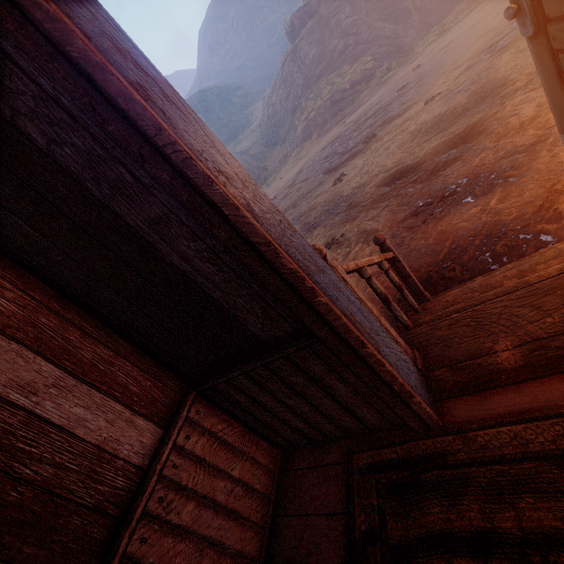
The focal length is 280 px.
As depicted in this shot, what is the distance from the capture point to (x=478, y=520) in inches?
43.6

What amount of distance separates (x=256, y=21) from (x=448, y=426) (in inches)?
3546

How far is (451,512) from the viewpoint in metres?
1.18

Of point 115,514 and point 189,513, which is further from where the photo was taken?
point 189,513

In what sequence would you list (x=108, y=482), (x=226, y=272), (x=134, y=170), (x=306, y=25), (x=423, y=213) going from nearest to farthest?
1. (x=134, y=170)
2. (x=226, y=272)
3. (x=108, y=482)
4. (x=423, y=213)
5. (x=306, y=25)

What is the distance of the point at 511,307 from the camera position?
1.57 m

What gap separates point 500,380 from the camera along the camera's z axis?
2.27 m

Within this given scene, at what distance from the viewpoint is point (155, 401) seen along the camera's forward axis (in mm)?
1580

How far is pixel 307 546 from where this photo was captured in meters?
1.48

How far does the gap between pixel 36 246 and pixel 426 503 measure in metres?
2.10

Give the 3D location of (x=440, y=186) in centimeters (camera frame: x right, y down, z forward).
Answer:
(279, -168, 497)

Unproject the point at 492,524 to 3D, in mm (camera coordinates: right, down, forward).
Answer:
(801, 926, 1075)

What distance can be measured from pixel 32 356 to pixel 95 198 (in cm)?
80

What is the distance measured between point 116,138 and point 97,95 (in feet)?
0.35

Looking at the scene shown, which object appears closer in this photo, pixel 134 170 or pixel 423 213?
pixel 134 170

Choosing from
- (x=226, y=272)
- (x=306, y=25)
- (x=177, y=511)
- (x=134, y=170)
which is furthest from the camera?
(x=306, y=25)

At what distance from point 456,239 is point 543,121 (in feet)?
8.12

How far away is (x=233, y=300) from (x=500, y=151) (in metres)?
5.30

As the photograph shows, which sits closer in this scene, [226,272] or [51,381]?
[226,272]

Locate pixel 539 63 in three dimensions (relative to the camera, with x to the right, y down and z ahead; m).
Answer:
(1.67, -1.42, 1.83)

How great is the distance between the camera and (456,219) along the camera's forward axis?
13.2 feet

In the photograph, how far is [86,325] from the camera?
4.91 feet

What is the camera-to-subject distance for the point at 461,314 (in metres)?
1.76
